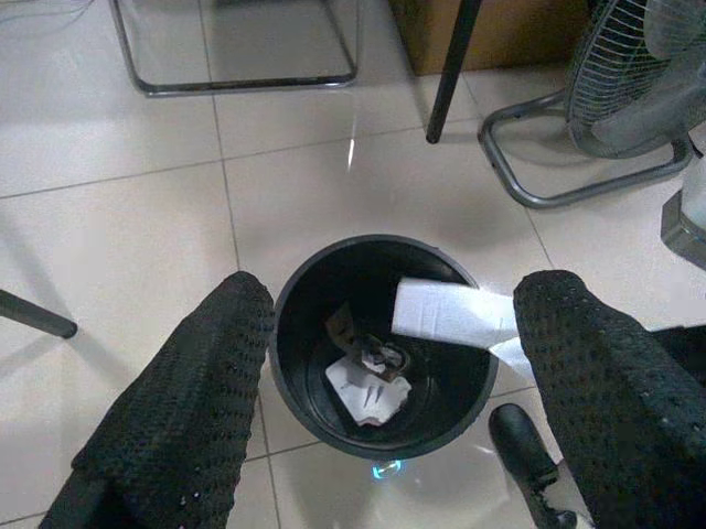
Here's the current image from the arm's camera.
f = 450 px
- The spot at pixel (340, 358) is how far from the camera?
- It's 705 millimetres away.
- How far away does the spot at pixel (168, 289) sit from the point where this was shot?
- I'd estimate 765 millimetres.
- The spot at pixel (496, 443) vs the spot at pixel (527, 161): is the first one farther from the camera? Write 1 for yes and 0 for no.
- 0
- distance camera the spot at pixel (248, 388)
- It's about 85 millimetres away.
